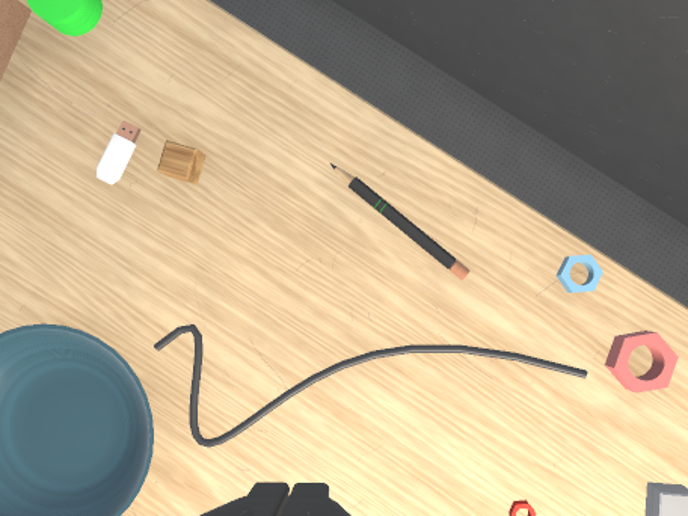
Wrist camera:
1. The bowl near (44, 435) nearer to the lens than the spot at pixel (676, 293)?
yes
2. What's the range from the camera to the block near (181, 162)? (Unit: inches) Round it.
The depth is 17 inches.
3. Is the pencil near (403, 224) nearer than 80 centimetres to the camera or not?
yes
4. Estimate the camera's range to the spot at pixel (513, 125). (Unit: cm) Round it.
The depth is 129 centimetres.
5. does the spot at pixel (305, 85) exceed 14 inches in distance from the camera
yes
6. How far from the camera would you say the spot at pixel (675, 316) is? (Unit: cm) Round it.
Depth: 43 centimetres.
